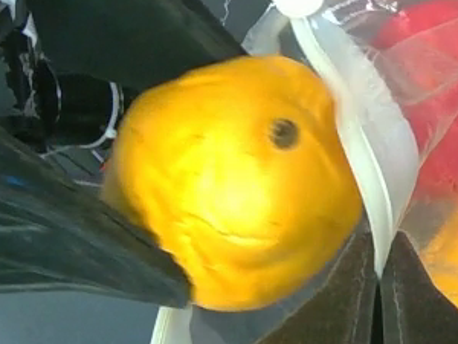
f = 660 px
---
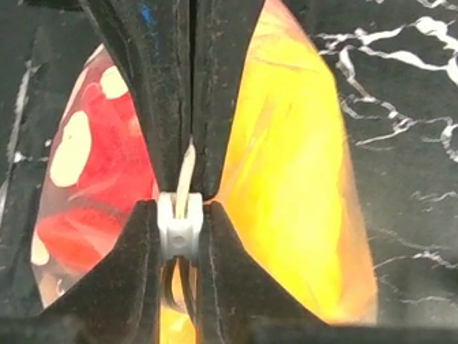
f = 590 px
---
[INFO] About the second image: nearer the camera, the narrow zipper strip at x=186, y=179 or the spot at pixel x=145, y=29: The spot at pixel x=145, y=29.
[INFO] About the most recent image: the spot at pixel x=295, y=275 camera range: 18.7 cm.
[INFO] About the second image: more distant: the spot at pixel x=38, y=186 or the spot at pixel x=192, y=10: The spot at pixel x=38, y=186.
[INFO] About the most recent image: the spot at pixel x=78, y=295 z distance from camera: 8.7 cm.
